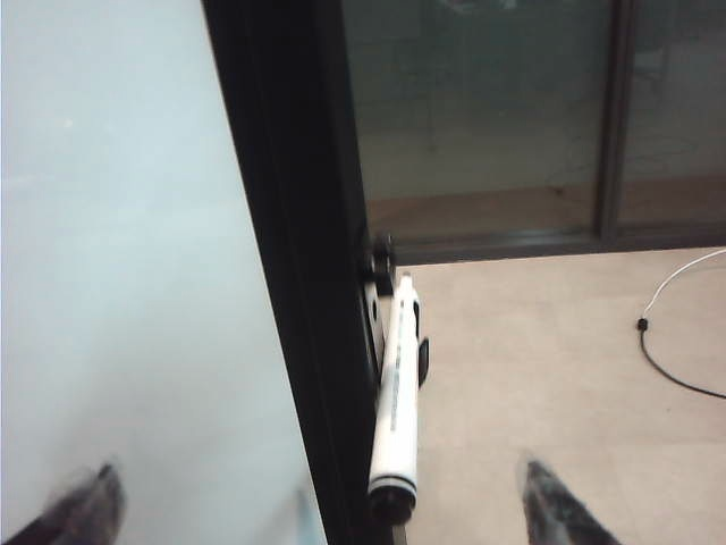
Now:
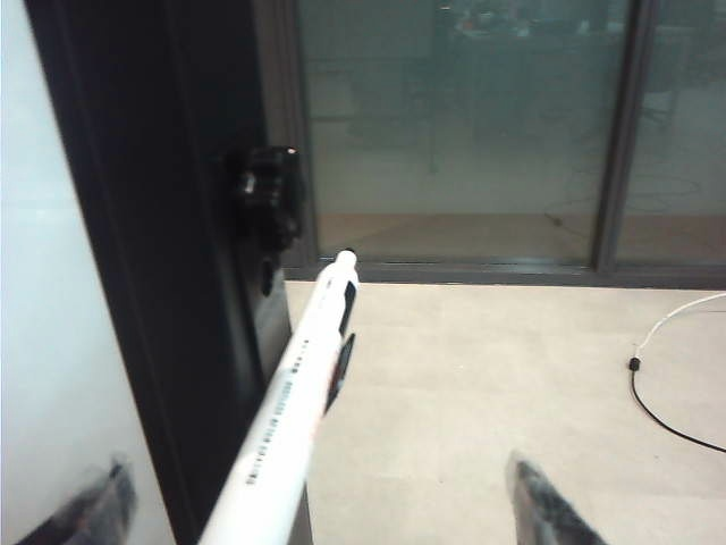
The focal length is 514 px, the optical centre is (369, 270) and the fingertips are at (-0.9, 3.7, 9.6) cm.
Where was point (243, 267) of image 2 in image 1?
[367, 307]
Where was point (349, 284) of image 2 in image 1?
[415, 302]
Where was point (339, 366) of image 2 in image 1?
[420, 361]
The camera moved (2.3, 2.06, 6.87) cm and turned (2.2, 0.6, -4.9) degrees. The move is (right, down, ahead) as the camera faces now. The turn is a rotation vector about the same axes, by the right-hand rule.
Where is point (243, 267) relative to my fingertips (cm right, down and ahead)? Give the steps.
Same point in image 1: (367, 307)
Lens distortion: small
With the camera's turn undone = (367, 307) rotated by (-2.2, -0.6, 4.9) degrees = (358, 326)
Disparity in x = 358 - 243 = 115 px
Pixels from centre = 358 - 369 = -11 px
Depth = (focal length × move right - pixels from centre × move ahead) / disparity = (514 × 2.3 - (-11) × 6.87) / 115 = (1182.2 - (-75.57)) / 115 = 1257.77 / 115 = 10.9 cm
Right of the camera = (x - centre x) × depth / focal length = (243 - 369) × 10.9 / 514 = -2.7 cm
Down from the camera = (y - centre y) × depth / focal length = (267 - 270) × 10.9 / 514 = -0.1 cm
Offset = (right, down, depth) - fingertips = (-2.7, -0.1, 10.9) - (-0.9, 3.7, 9.6) = (-1.8, -3.8, 1.3) cm
Is that point where the fingertips would close? no
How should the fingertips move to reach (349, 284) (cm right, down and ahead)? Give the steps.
Same point in image 1: (415, 302)
Lens distortion: small
With the camera's turn undone = (415, 302) rotated by (-2.2, -0.6, 4.9) degrees = (406, 325)
Disparity in x = 406 - 349 = 57 px
Pixels from centre = 406 - 369 = 37 px
Depth = (focal length × move right - pixels from centre × move ahead) / disparity = (514 × 2.3 - 37 × 6.87) / 57 = (1182.2 - 254.19) / 57 = 928.01 / 57 = 16.3 cm
Right of the camera = (x - centre x) × depth / focal length = (349 - 369) × 16.3 / 514 = -0.6 cm
Down from the camera = (y - centre y) × depth / focal length = (284 - 270) × 16.3 / 514 = 0.4 cm
Offset = (right, down, depth) - fingertips = (-0.6, 0.4, 16.3) - (-0.9, 3.7, 9.6) = (0.3, -3.3, 6.7) cm
Is that point where the fingertips would close? no
